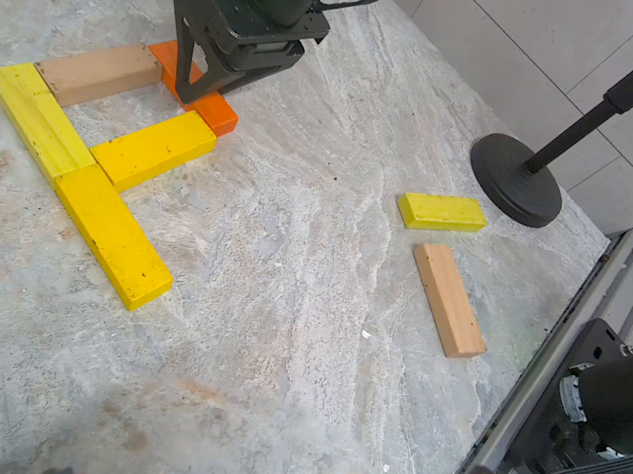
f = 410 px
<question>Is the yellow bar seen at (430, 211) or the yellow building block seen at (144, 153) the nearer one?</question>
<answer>yellow building block</answer>
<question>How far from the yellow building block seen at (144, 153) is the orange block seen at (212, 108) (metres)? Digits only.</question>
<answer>0.073</answer>
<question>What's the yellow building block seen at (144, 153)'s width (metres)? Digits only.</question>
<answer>0.033</answer>
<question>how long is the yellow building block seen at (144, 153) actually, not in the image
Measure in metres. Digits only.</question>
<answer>0.085</answer>
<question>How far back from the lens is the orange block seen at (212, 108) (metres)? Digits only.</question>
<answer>0.322</answer>
